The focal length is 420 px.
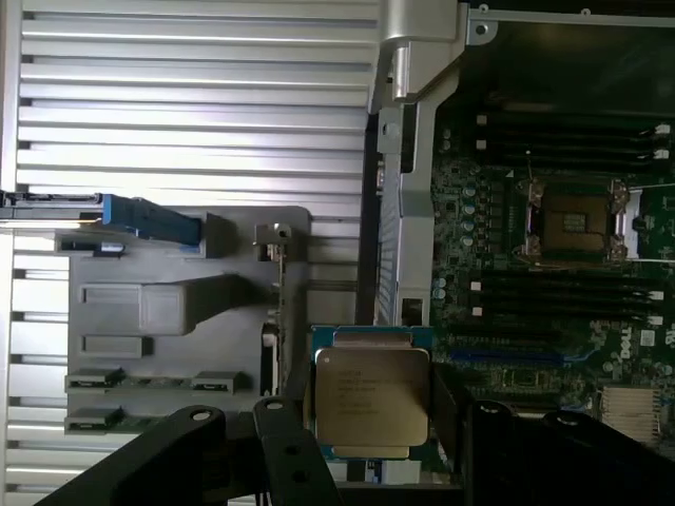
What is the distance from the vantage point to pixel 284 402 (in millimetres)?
107

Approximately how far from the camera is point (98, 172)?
0.382m

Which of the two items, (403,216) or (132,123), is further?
(132,123)

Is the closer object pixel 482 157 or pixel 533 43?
pixel 533 43

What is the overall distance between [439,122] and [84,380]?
373mm

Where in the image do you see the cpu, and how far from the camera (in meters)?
(372, 395), 0.135 meters

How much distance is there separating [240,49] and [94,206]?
229 millimetres

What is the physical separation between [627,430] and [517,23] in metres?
0.336

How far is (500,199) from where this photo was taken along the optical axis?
1.138 ft

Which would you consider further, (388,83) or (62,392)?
(62,392)

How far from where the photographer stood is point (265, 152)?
1.235 ft

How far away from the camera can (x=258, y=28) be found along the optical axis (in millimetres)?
377

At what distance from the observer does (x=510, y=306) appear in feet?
1.149

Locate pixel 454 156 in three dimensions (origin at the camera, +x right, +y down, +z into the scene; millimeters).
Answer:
(100, -87, 354)

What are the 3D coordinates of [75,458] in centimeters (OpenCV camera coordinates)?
(-24.2, 18.6, 38.1)

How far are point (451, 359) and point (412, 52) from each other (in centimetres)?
24.9

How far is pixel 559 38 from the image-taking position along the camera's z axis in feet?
0.721

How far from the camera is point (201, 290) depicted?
266 mm
